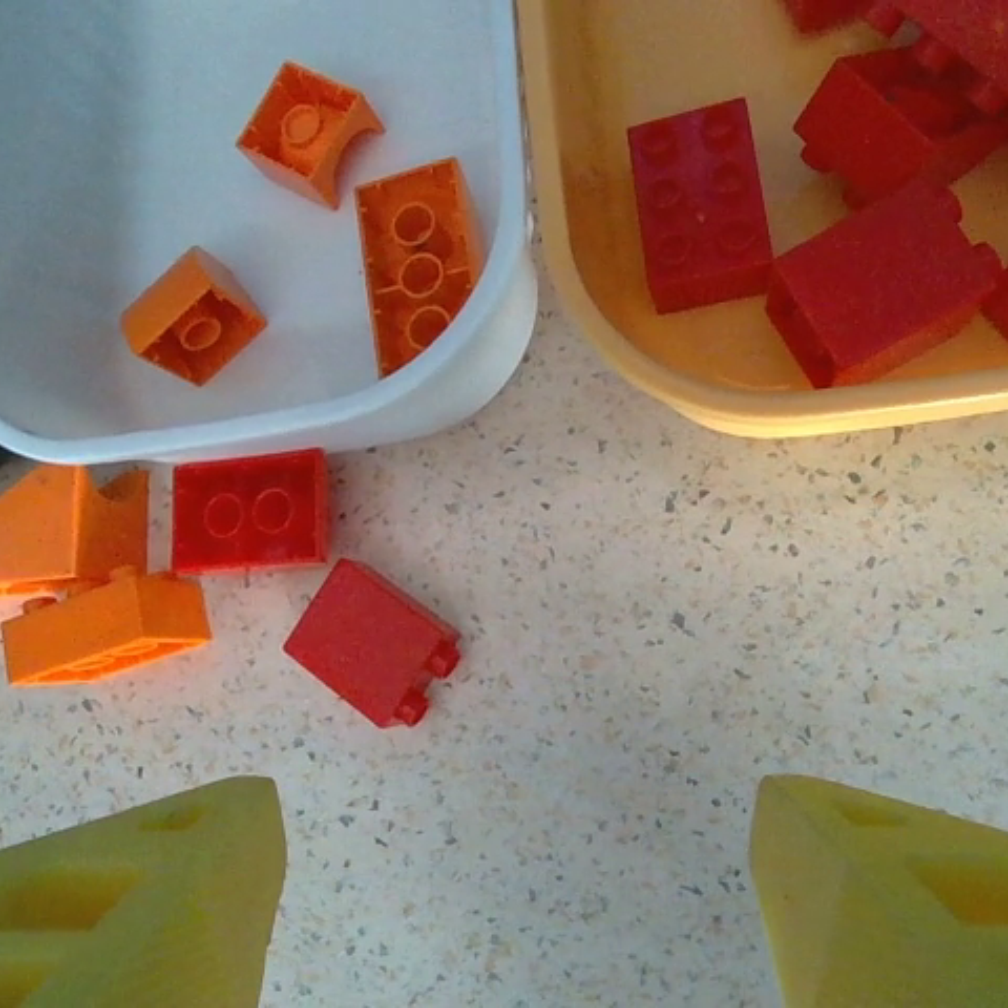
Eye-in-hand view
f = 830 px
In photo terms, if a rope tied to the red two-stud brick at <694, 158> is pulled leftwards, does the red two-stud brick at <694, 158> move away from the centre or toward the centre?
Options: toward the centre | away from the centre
toward the centre
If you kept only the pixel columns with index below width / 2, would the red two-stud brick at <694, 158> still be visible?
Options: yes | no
no
